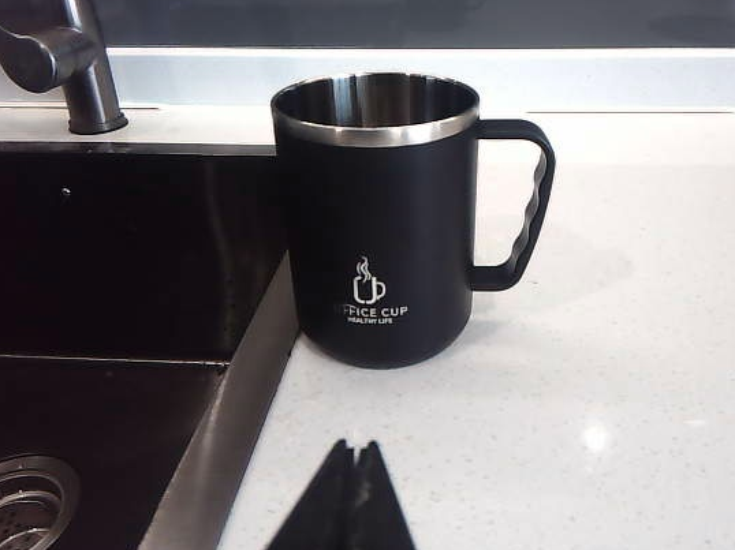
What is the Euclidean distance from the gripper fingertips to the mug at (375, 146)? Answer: 14.7 cm
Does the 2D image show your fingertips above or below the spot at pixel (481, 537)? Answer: above
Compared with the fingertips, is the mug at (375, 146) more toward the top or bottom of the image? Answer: top
